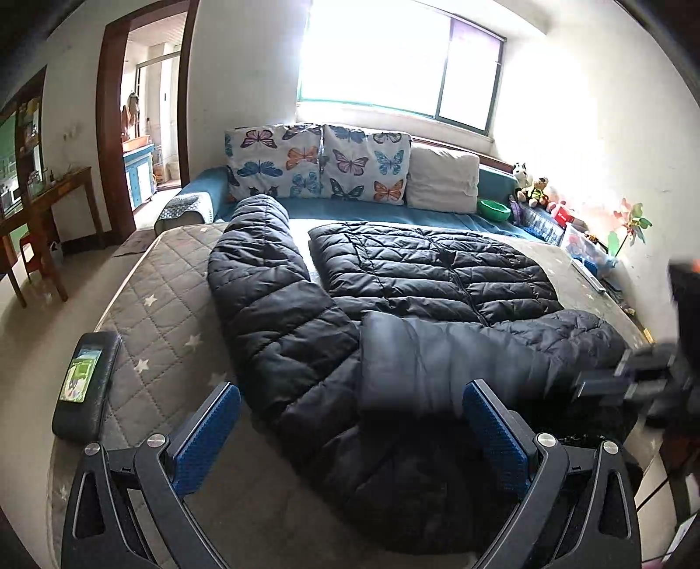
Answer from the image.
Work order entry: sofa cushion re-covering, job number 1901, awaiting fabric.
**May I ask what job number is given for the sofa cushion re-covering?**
Job number 1901

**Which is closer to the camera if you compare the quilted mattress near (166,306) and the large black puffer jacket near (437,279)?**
the quilted mattress

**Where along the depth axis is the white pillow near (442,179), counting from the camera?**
around 162.7 centimeters

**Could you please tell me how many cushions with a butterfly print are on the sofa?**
Two cushions

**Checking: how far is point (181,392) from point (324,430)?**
around 16.6 centimeters

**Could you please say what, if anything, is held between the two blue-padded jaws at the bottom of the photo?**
Nothing appears to be gripped between the jaws, which are open in front of the black padded garment.

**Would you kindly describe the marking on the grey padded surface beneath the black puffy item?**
It has pale star shapes scattered over a quilted surface.

